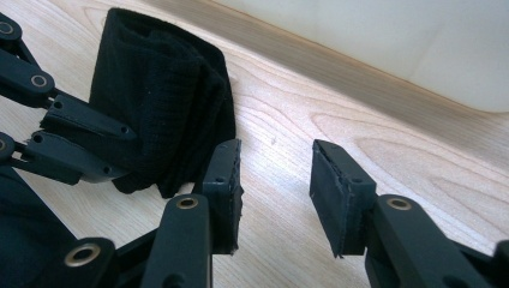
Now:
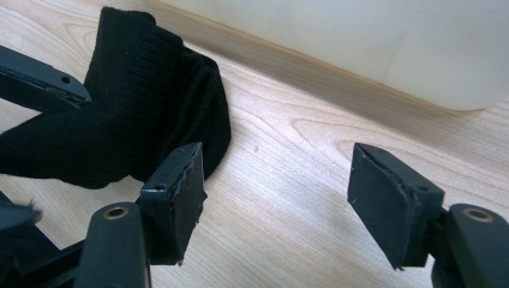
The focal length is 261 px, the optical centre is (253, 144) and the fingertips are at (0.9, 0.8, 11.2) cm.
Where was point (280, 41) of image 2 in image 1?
[302, 32]
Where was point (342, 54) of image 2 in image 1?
[368, 48]
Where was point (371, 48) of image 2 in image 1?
[401, 43]
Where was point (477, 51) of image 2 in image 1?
out of view
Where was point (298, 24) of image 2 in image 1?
[324, 15]
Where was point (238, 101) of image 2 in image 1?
[256, 92]
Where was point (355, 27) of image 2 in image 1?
[387, 19]
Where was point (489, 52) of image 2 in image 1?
out of view
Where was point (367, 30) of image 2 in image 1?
[399, 24]
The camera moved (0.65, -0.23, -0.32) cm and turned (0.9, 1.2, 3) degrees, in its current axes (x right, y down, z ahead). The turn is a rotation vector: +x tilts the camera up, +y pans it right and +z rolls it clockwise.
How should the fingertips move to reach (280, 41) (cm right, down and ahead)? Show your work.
Match in image 1: (302, 32)
Lens distortion: small, but there's too little parallax to triangulate reliably
Depth: about 16.6 cm
Right of the camera = (x - centre x) * depth / focal length = (280 - 253) * 16.6 / 261 = 1.7 cm
Down from the camera = (y - centre y) * depth / focal length = (41 - 144) * 16.6 / 261 = -6.6 cm
Offset = (right, down, depth) - fingertips = (1.7, -6.6, 16.6) - (0.9, 0.8, 11.2) = (0.8, -7.4, 5.4) cm
Is that point where the fingertips would close? no
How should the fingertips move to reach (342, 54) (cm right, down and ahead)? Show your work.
Match in image 1: (368, 48)
Lens distortion: small
Corrected for the turn = (368, 48) rotated by (-0.9, -1.2, -3) degrees = (356, 48)
Disparity in x = 356 - 342 = 14 px
Pixels from centre = 356 - 253 = 103 px
Depth = (focal length * move right - pixels from centre * move ahead) / disparity = (261 * 0.65 - 103 * (-0.32)) / 14 = (169.65 - (-32.96)) / 14 = 202.61 / 14 = 14.5 cm
Right of the camera = (x - centre x) * depth / focal length = (342 - 253) * 14.5 / 261 = 4.9 cm
Down from the camera = (y - centre y) * depth / focal length = (54 - 144) * 14.5 / 261 = -5.0 cm
Offset = (right, down, depth) - fingertips = (4.9, -5.0, 14.5) - (0.9, 0.8, 11.2) = (4.0, -5.8, 3.3) cm
Is that point where the fingertips would close? no
